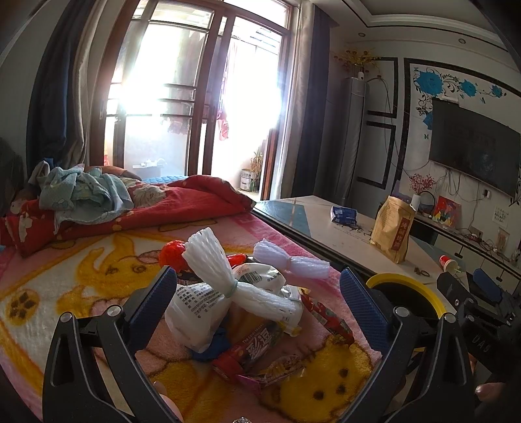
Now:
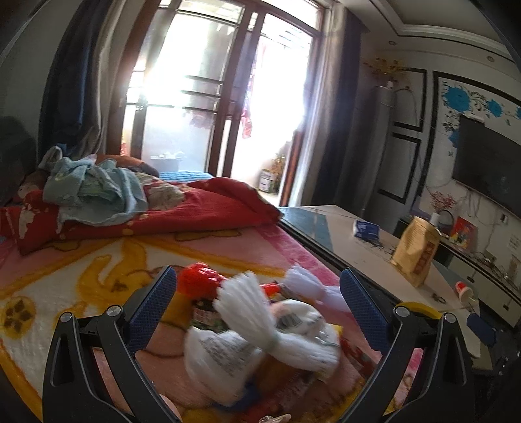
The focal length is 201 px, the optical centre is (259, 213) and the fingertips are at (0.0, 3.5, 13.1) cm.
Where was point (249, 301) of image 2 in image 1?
[208, 249]
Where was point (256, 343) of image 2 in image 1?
[218, 289]
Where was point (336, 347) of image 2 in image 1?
[298, 302]
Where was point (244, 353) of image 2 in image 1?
[209, 298]
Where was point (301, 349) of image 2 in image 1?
[258, 295]
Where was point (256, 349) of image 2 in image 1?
[220, 295]
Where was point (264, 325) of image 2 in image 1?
[222, 270]
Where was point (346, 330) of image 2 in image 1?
[313, 292]
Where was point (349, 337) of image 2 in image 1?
[315, 296]
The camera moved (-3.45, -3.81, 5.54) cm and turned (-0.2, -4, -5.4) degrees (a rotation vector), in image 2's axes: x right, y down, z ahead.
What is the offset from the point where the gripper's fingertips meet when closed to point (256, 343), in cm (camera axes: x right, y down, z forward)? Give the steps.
Same point in image 1: (218, 289)
Lens distortion: too large to triangulate
Depth ≈ 14.8 cm
Right of the camera ≈ -0.3 cm
Down from the camera ≈ 11.3 cm
Offset = (right, down, depth) − fingertips = (-0.3, 11.3, 14.8) − (0.0, 3.5, 13.1) = (-0.3, 7.8, 1.7) cm
Is that point where the fingertips would close? no
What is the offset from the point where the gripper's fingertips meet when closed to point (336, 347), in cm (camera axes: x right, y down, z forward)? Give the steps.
Same point in image 1: (298, 302)
Lens distortion: too large to triangulate
Depth ≈ 19.0 cm
Right of the camera ≈ 9.3 cm
Down from the camera ≈ 16.2 cm
Offset = (right, down, depth) − fingertips = (9.3, 16.2, 19.0) − (0.0, 3.5, 13.1) = (9.3, 12.7, 5.9) cm
Is that point where the fingertips would close? no
